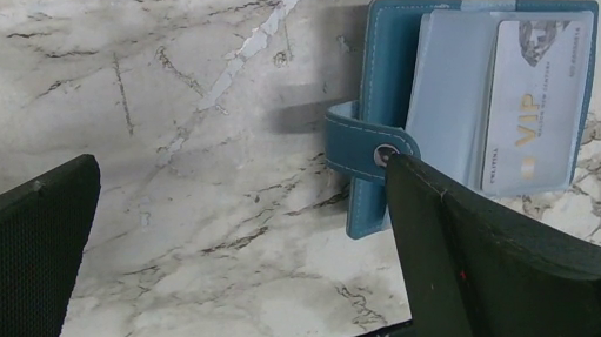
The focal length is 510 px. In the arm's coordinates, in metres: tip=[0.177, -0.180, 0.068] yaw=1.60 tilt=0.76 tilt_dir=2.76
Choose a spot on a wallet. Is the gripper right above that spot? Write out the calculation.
Wallet: at (388, 48)
Spot straight below the gripper: (192, 120)
Gap right in the image ≈ 0.079 m
Gap up in the image ≈ 0.029 m
Image right, in the arm's axes = (cos(yaw), sin(yaw)) = (cos(1.60), sin(1.60)) = (-0.029, 1.000)
Image up, in the arm's axes = (-sin(yaw), cos(yaw)) = (-1.000, -0.029)
Move = gap right × image right + gap up × image up = 0.079 × (-0.029, 1.000) + 0.029 × (-1.000, -0.029) = (-0.031, 0.078) m
Goal = tip + move = (0.177, -0.180) + (-0.031, 0.078) = (0.146, -0.102) m
Length of the move = √((-0.031)² + 0.078²) = 0.084 m
Lined up (within 0.02 m)? 0.084 ≥ 0.02, so no
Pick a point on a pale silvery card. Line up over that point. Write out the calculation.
Pale silvery card: at (541, 53)
Spot straight below the gripper: (192, 120)
Gap right in the image ≈ 0.170 m
Gap up in the image ≈ 0.023 m
Image right, in the arm's axes = (cos(yaw), sin(yaw)) = (cos(1.60), sin(1.60)) = (-0.029, 1.000)
Image up, in the arm's axes = (-sin(yaw), cos(yaw)) = (-1.000, -0.029)
Move = gap right × image right + gap up × image up = 0.170 × (-0.029, 1.000) + 0.023 × (-1.000, -0.029) = (-0.028, 0.169) m
Goal = tip + move = (0.177, -0.180) + (-0.028, 0.169) = (0.149, -0.011) m
Length of the move = √((-0.028)² + 0.169²) = 0.171 m
Lined up already (within 0.02 m)? 0.171 ≥ 0.02, so no
